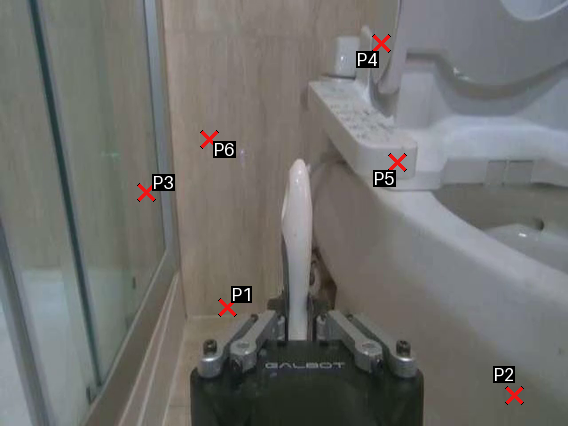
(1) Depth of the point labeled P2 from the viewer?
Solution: It's about 23.8 cm away.
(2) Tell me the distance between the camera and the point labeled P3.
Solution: About 65.2 cm.
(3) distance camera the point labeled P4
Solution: Close to 42.8 cm.
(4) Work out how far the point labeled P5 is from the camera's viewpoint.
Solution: It's 27.1 cm away.
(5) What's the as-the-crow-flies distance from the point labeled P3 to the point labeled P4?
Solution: They're about 53.1 cm apart.
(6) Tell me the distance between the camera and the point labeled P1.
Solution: The camera is 76.1 cm from the point labeled P1.
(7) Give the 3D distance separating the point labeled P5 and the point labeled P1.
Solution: It comes to 59.4 cm.
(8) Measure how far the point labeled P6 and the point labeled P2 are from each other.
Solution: About 62.6 cm.
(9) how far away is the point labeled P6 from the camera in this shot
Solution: 67.7 cm or so.
